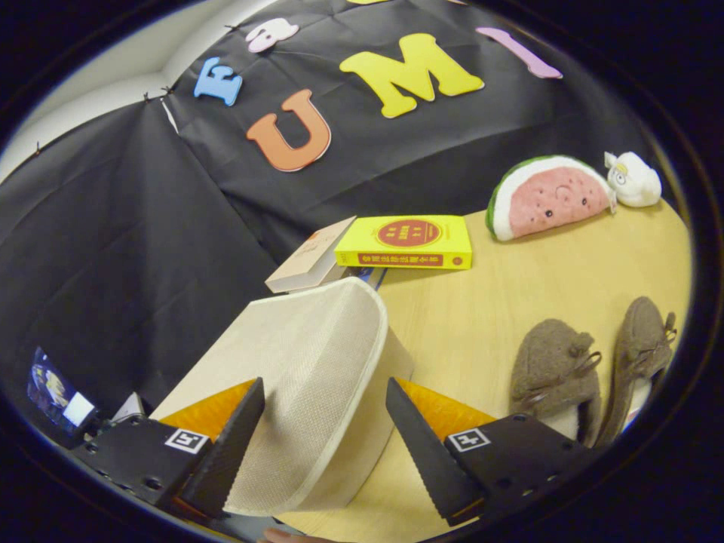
What's the camera's distance to the spot at x=502, y=375?
(1) 9.5 centimetres (2) 21.3 centimetres (3) 14.3 centimetres
2
What distance is the spot at x=142, y=380 from the camera at?
(1) 76.3 centimetres (2) 52.2 centimetres
2
How far apart are the spot at x=502, y=375 and the spot at x=136, y=194 in real space, point to point?
(1) 124.4 centimetres (2) 63.2 centimetres (3) 88.7 centimetres
1
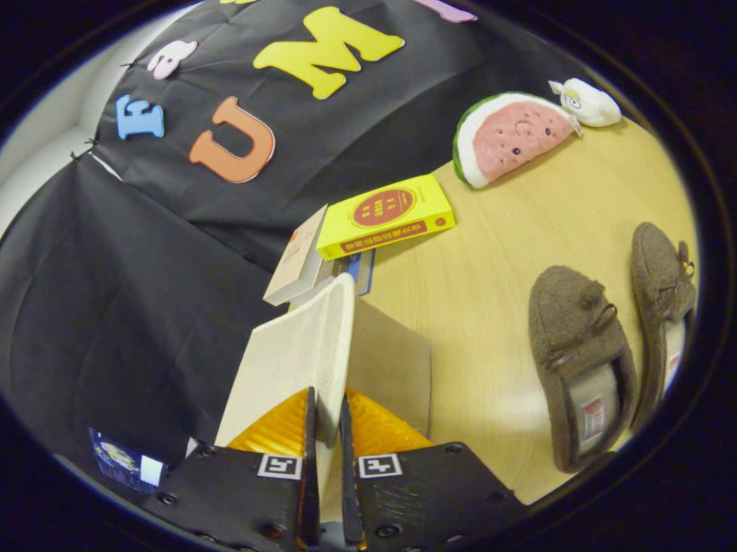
What's the camera's distance to the spot at x=377, y=459?
(1) 9.5 centimetres (2) 6.2 centimetres (3) 4.0 centimetres (4) 14.6 centimetres
2
What distance is the spot at x=242, y=332 from the camera at?
(1) 175.2 centimetres (2) 359.9 centimetres (3) 85.3 centimetres
3
How far apart are the spot at x=242, y=332 and the spot at x=361, y=117 in real space, point to point?
(1) 95.2 centimetres (2) 26.9 centimetres (3) 50.6 centimetres (4) 179.1 centimetres
1
